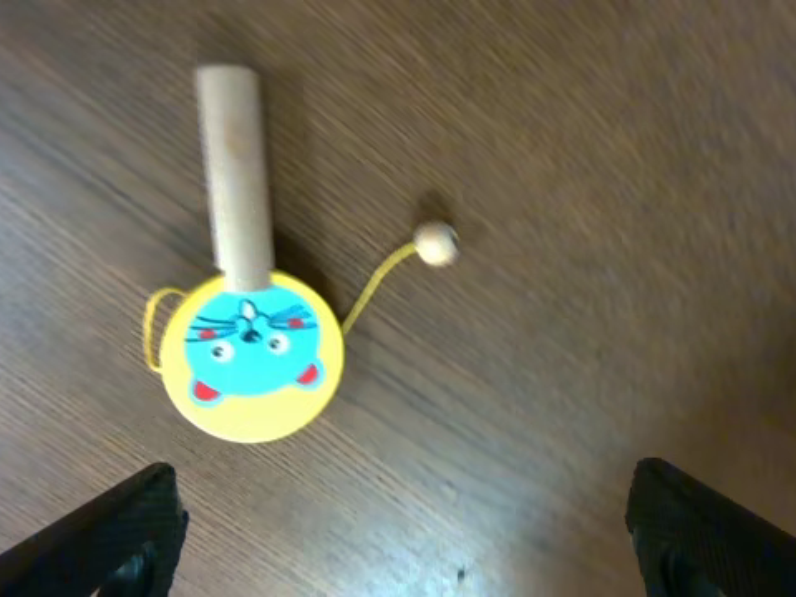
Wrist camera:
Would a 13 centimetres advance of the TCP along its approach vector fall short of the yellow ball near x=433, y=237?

No.

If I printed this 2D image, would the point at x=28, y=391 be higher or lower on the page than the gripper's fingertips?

Higher.

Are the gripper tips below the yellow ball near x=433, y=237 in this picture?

Yes.

